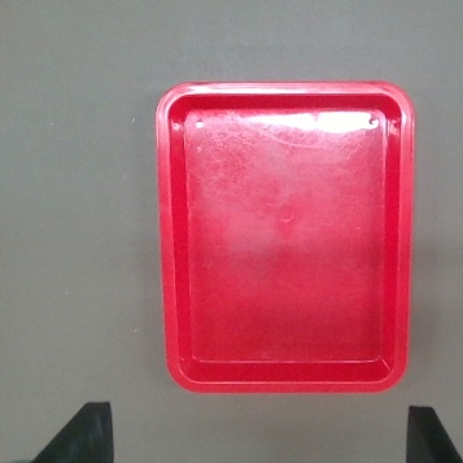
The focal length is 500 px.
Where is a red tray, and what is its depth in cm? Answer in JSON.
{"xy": [287, 177], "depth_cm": 54.7}
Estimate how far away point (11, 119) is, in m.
0.54
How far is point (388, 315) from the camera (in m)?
0.56
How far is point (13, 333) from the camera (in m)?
0.58
